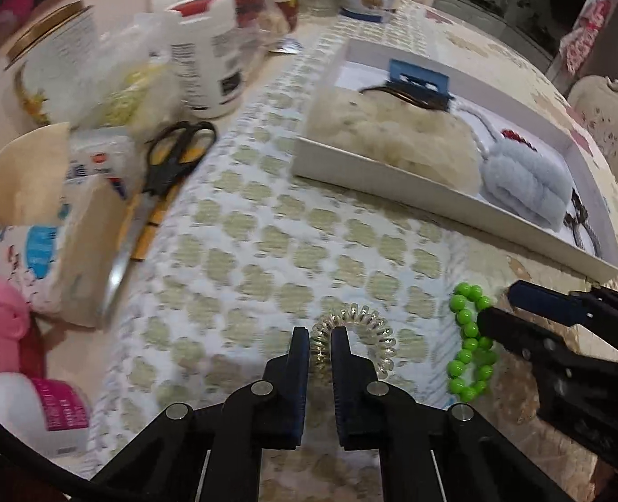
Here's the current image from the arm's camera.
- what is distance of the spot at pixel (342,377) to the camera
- Approximately 8.3 cm
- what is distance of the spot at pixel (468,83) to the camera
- Approximately 24.1 cm
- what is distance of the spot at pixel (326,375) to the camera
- Approximately 12.7 cm
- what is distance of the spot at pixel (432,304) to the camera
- Approximately 14.7 cm
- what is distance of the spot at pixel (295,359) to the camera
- Approximately 9.5 cm
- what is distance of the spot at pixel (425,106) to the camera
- Approximately 17.7 cm
